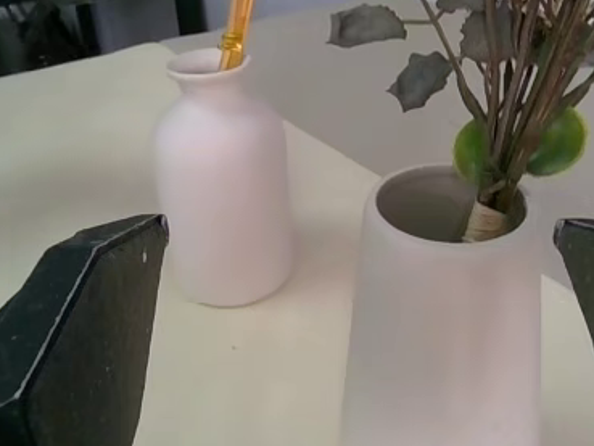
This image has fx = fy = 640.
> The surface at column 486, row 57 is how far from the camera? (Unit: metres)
About 0.197 metres
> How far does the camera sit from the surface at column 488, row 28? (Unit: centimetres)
About 19.2 centimetres
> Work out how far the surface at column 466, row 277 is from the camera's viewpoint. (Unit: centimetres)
About 18.7 centimetres
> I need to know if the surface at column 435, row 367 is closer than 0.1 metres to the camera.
No
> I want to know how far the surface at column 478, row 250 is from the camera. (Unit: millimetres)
About 185 millimetres
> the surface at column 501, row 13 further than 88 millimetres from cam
Yes
